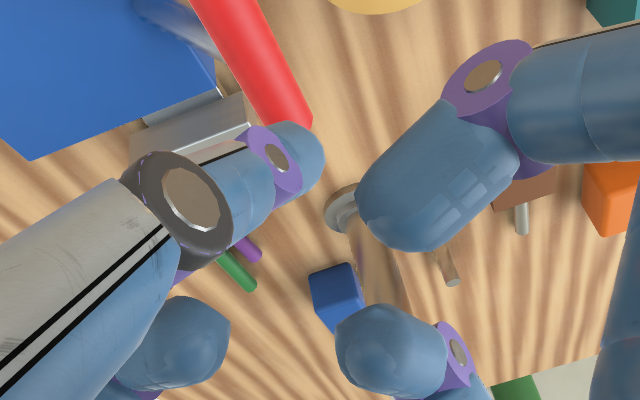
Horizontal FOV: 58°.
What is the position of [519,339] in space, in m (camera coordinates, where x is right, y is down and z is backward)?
(0.311, 0.218, -0.904)

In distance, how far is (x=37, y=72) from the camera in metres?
0.26

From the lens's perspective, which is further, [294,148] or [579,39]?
[294,148]

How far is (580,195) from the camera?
24.00 inches

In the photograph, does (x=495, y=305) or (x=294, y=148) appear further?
(x=495, y=305)

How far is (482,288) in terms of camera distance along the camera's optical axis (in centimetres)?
73.9

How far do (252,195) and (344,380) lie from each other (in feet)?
2.72

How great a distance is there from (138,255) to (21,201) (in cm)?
43.4

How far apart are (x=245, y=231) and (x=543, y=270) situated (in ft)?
2.24

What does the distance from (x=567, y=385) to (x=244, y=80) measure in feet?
9.08

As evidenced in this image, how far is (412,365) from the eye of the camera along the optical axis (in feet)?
0.47

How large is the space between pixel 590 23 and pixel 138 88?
0.33 m

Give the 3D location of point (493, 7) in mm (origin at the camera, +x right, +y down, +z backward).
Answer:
(120, -133, -400)

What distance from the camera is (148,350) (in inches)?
5.40

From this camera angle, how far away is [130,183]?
0.310ft

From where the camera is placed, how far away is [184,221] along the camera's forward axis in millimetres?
96

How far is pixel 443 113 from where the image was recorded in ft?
0.36

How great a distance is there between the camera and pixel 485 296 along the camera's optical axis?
0.76 m

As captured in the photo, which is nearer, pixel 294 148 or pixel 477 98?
pixel 477 98

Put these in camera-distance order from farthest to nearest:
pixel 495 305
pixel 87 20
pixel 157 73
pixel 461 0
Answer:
pixel 495 305
pixel 461 0
pixel 157 73
pixel 87 20

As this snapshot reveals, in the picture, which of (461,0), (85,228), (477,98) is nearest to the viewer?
(85,228)

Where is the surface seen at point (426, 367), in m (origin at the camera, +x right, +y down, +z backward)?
(0.027, 0.042, -0.146)

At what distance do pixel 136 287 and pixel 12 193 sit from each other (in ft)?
1.41
